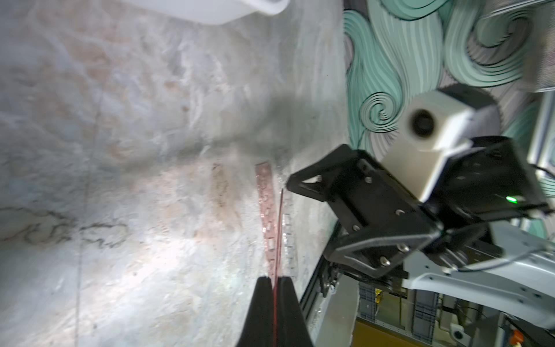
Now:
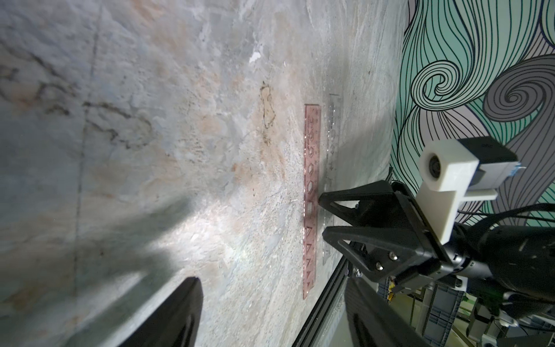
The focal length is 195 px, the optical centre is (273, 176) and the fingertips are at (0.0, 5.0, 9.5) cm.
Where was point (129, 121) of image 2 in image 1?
[111, 229]
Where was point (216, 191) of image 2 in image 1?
[181, 256]
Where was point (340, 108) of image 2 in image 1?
[289, 156]
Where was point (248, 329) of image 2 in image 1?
out of view
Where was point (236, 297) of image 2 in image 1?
[207, 336]
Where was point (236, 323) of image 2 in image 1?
out of view
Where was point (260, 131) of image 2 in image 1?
[215, 199]
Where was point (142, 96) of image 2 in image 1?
[120, 209]
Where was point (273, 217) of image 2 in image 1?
[235, 261]
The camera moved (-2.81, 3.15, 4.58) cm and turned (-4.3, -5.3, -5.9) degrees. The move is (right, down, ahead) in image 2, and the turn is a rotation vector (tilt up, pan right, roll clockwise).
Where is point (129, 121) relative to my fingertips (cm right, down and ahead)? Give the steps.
In image 1: (111, 229)
Lens distortion: small, but non-square pixels can throw off triangulation
Estimated depth ≈ 7.8 cm
Right of the camera = (x - centre x) · depth / focal length = (129 - 273) · 7.8 / 195 = -5.8 cm
Down from the camera = (y - centre y) · depth / focal length = (121 - 176) · 7.8 / 195 = -2.2 cm
From the fingertips = (right, down, depth) - fingertips = (-5.8, -2.2, 7.8) - (0.0, 5.0, 9.5) = (-5.8, -7.2, -1.7) cm
If I closed now, would that point be between the fingertips? no
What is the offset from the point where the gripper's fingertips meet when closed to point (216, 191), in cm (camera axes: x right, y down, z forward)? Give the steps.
In image 1: (181, 256)
Lens distortion: small, but non-square pixels can throw off triangulation
Estimated depth ≈ 11.6 cm
Right of the camera = (x - centre x) · depth / focal length = (216 - 273) · 11.6 / 195 = -3.4 cm
Down from the camera = (y - centre y) · depth / focal length = (191 - 176) · 11.6 / 195 = 0.9 cm
From the fingertips = (right, down, depth) - fingertips = (-3.4, 0.9, 11.6) - (0.0, 5.0, 9.5) = (-3.4, -4.1, 2.1) cm
If I closed now, would that point be between the fingertips? no
